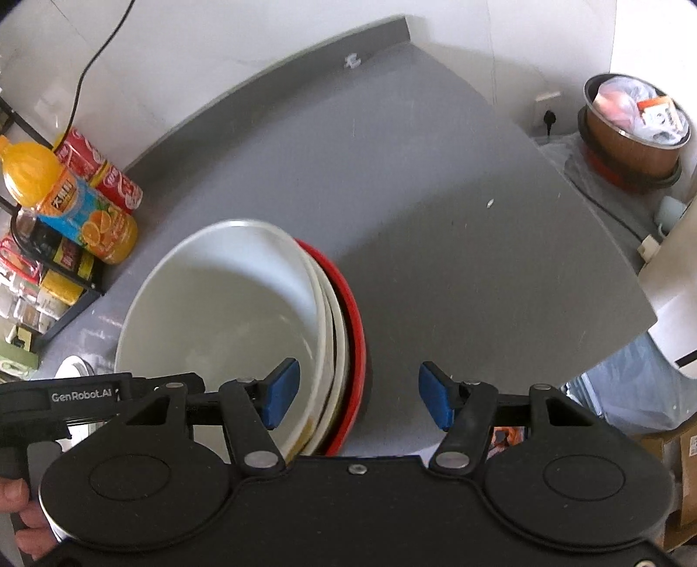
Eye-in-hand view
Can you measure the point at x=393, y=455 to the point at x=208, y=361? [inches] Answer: 5.5 inches
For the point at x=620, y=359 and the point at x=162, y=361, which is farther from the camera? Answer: the point at x=620, y=359
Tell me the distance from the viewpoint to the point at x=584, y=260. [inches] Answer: 8.0 inches
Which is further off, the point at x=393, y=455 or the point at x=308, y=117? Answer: the point at x=308, y=117
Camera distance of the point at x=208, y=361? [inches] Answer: 7.8 inches
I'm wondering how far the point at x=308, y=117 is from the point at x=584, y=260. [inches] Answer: 14.0 inches
